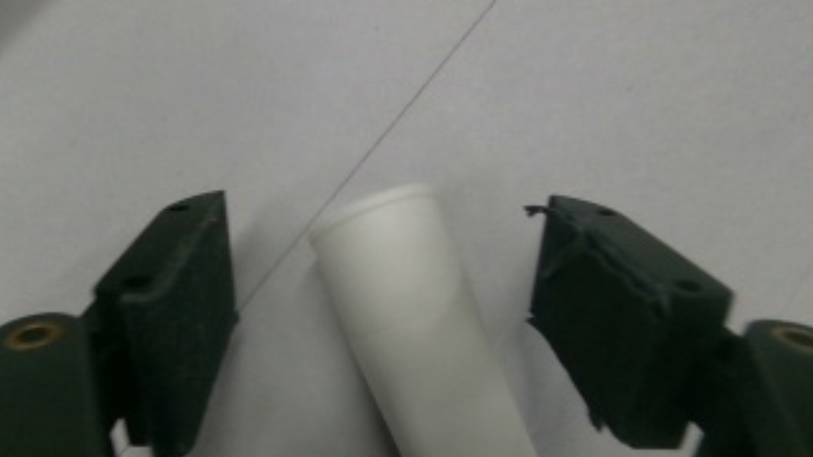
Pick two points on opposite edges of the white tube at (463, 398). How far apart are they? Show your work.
True size ≈ 2.1 cm
Endpoints: (389, 428), (507, 381)
Apparent size = √((507 − 389)² + (428 − 381)²) = 127 px
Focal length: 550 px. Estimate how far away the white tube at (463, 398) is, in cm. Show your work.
Depth = focal length × true size ÷ apparent size = 550 × 2.1 ÷ 127 = 9.1 cm
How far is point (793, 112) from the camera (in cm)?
12.7
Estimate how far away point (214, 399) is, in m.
0.106
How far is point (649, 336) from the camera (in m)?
0.073
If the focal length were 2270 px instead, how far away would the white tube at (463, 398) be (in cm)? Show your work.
Depth = focal length × true size ÷ apparent size = 2270 × 2.1 ÷ 127 = 37.5 cm
